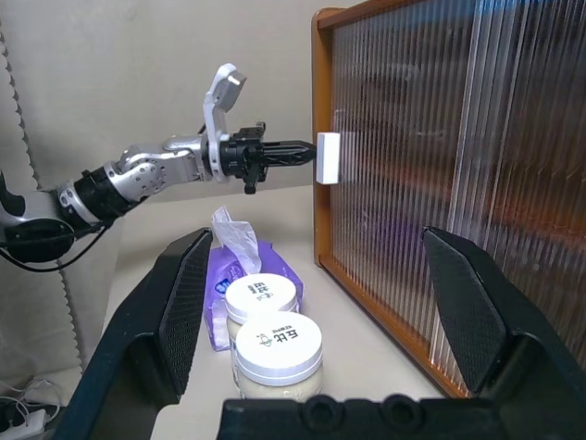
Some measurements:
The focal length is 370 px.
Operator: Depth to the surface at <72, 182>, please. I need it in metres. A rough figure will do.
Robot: 0.41 m
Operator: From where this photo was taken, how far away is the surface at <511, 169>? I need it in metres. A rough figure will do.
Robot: 0.21 m
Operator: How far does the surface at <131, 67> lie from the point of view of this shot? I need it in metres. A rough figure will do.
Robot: 0.85 m
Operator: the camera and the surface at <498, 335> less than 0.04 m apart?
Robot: no
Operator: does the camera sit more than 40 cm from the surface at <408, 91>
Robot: no
